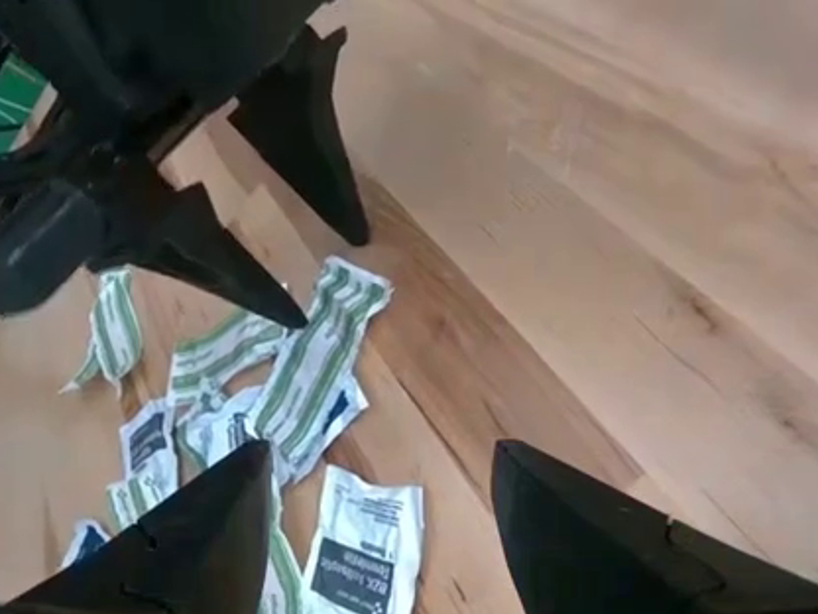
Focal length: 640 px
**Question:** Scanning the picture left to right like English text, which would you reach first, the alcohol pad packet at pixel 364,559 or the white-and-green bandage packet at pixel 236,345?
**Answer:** the white-and-green bandage packet

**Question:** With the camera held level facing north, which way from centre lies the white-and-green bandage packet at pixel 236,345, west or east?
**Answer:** west

